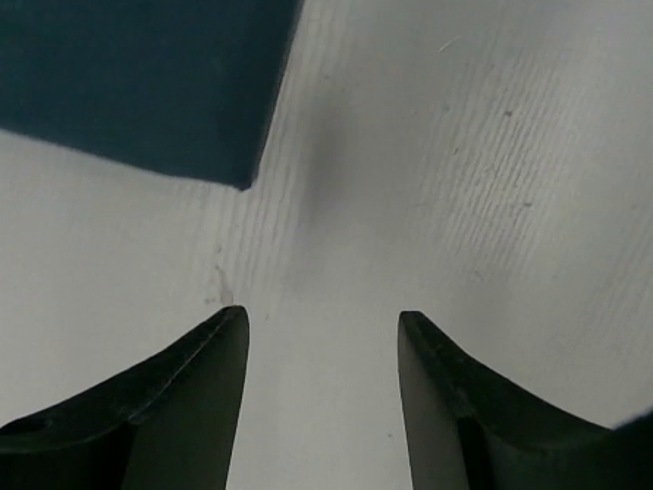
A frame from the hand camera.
Who is nearer to the camera, the spot at pixel column 34, row 445 or the spot at pixel column 534, row 172?
That's the spot at pixel column 34, row 445.

Depth estimate for the spot at pixel column 348, row 182, please.
Depth: 24.1 centimetres.

What is the true 3D distance from the spot at pixel column 341, row 344 to the spot at pixel column 34, row 445?
Around 21.0 centimetres.

How much is the distance from the spot at pixel column 476, row 402 to the spot at pixel column 534, row 172?
It comes to 17.3 centimetres.

Could you estimate how far the spot at pixel column 476, row 402 is from the camera?
I'd say 8.4 centimetres.

For the spot at pixel column 530, row 87 and the spot at pixel column 480, row 342, which is farther from the camera?
Farther: the spot at pixel column 480, row 342

Distance from the spot at pixel column 530, row 87 to the spot at pixel column 348, row 182?
The distance is about 8.2 centimetres.

